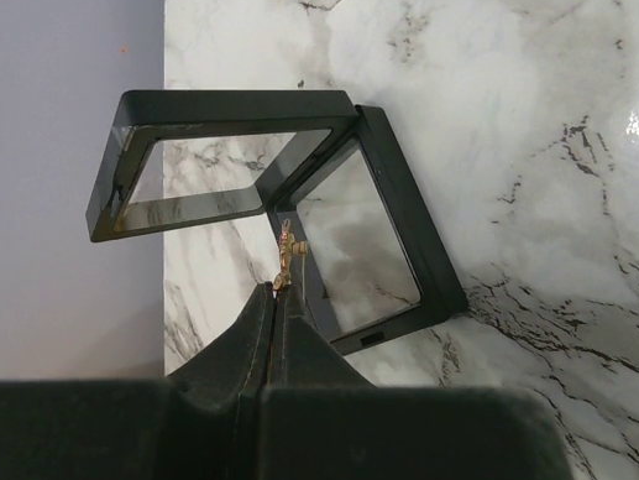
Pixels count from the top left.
Q: How much more depth does the spot at (x=90, y=62) have than the open black square display case seen at (x=402, y=212) in cm? Use a full sentence.
A: The depth gap between the open black square display case seen at (x=402, y=212) and the farther spot at (x=90, y=62) is 15.3 cm.
Q: Estimate how far the open black square display case seen at (x=402, y=212) lies from the spot at (x=313, y=282) in the physical scene. [cm] Use a full sentence.
A: The spot at (x=313, y=282) and the open black square display case seen at (x=402, y=212) sit about 6.2 cm from each other.
Q: Let me know the depth of the spot at (x=313, y=282). [cm] Use a full sentence.
A: The distance between the lens and the spot at (x=313, y=282) is 19.2 cm.
Q: Distance of the spot at (x=6, y=121) relative to the spot at (x=64, y=453) in cm? Use a full sentence.
A: The spot at (x=64, y=453) and the spot at (x=6, y=121) are 31.4 cm apart.
Q: Does the spot at (x=6, y=121) lie beyond 50 cm of the camera? Yes or no?
A: no
Q: Find the distance between the spot at (x=581, y=102) and the camera. [cm] Use a full sentence.
A: The spot at (x=581, y=102) sits 10.8 cm from the camera.
